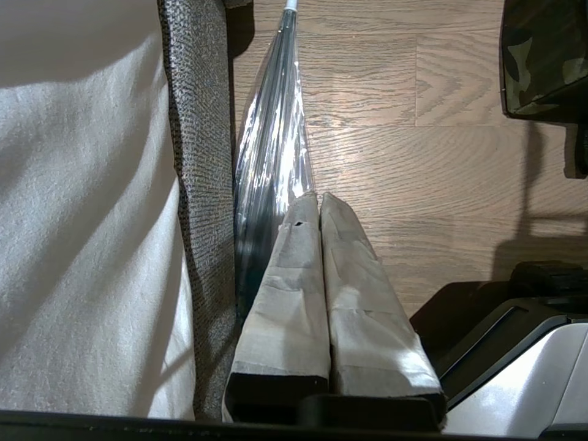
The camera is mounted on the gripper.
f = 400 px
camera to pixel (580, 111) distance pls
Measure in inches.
It's roughly 20.4 inches from the lens.
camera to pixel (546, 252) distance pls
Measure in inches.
It's roughly 24.4 inches from the lens.
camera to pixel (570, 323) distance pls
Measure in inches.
It's roughly 15.7 inches from the lens.
